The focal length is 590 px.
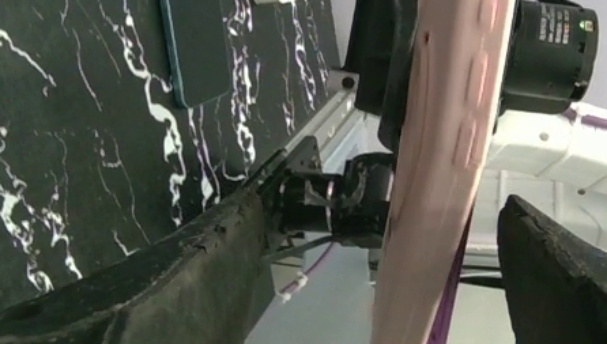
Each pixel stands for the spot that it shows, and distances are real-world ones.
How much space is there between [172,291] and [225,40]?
17.77 inches

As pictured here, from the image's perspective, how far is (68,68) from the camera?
372mm

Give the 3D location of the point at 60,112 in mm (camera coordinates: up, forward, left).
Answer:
(36, 369, 142)

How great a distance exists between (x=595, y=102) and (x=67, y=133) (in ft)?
2.086

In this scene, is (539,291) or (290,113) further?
(290,113)

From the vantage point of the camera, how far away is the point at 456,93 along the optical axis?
4.62 inches

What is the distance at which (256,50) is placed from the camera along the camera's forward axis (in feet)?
1.902

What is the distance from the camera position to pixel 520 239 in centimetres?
11.5

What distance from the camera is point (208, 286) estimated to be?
108 millimetres

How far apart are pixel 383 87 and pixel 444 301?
0.120 meters

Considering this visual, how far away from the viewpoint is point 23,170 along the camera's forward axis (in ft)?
1.140

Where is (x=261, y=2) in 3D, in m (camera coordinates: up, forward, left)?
(0.166, 0.574, 0.039)

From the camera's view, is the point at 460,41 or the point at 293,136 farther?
the point at 293,136

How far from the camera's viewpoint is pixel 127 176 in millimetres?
424

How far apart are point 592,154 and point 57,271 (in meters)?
0.349

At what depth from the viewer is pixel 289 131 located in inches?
25.82

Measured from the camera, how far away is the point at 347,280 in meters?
0.833

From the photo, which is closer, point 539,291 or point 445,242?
point 539,291

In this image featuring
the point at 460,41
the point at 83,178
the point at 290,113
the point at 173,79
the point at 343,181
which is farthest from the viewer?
the point at 290,113

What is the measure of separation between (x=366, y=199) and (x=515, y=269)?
0.428 metres

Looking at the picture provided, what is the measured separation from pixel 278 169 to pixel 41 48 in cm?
30.2

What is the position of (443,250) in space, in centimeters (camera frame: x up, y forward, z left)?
(-1.8, 13.3, -3.2)

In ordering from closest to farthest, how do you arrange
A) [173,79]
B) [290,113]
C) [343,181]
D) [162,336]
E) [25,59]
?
[162,336]
[25,59]
[173,79]
[343,181]
[290,113]
